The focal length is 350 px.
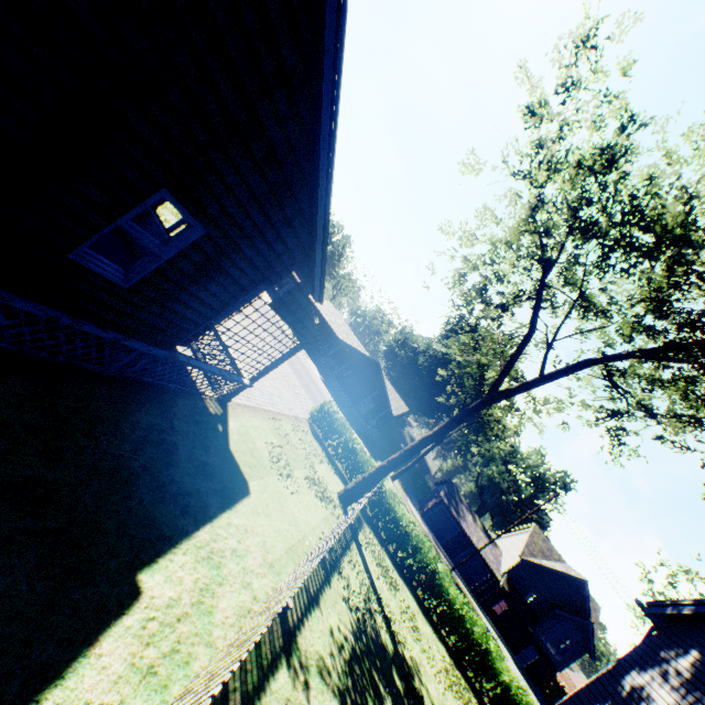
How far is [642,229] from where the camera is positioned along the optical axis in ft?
38.5

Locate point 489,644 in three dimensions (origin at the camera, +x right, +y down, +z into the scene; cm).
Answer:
(665, 1418, 1709)

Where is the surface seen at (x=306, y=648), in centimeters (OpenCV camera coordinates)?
(-96, 623, 743)

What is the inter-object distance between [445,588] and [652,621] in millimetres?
10344

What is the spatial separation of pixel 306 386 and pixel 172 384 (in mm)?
19529

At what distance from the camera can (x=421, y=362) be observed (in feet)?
212

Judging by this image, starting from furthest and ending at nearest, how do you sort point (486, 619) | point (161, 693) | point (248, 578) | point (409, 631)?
point (486, 619) → point (409, 631) → point (248, 578) → point (161, 693)

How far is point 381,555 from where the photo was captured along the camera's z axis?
16891 mm

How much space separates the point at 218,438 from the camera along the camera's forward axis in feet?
32.1

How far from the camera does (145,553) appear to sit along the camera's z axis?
541 cm

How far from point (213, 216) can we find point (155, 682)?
6.36m

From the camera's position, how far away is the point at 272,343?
88.3 feet

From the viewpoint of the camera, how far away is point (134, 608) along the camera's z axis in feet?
15.5

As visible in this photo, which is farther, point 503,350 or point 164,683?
point 503,350

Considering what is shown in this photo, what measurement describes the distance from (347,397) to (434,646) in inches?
1205

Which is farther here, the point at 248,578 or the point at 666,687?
the point at 666,687

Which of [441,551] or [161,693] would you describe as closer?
[161,693]

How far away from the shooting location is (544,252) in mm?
16906

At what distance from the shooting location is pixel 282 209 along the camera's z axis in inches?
248

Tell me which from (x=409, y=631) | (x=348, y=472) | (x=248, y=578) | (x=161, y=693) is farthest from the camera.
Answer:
(x=348, y=472)

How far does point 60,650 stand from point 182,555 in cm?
231

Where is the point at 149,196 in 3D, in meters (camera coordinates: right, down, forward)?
(-2.73, -2.09, 4.73)

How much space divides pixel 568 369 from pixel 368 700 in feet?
44.5
